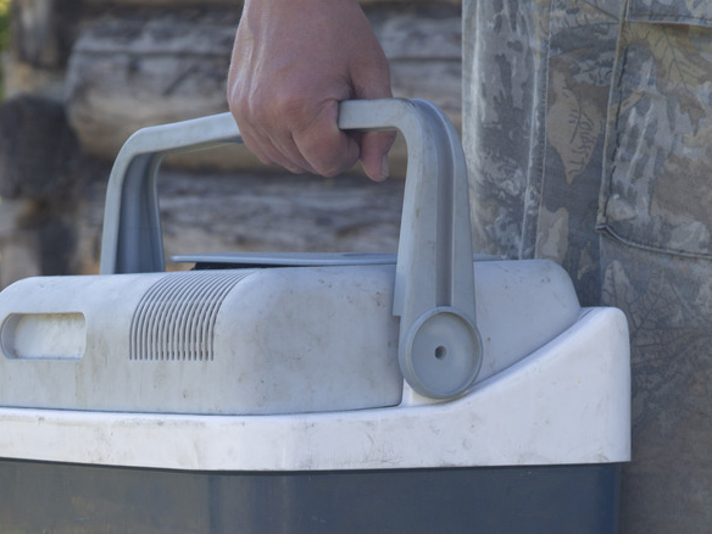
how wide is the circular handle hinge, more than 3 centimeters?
yes
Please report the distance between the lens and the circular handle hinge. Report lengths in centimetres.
102.6
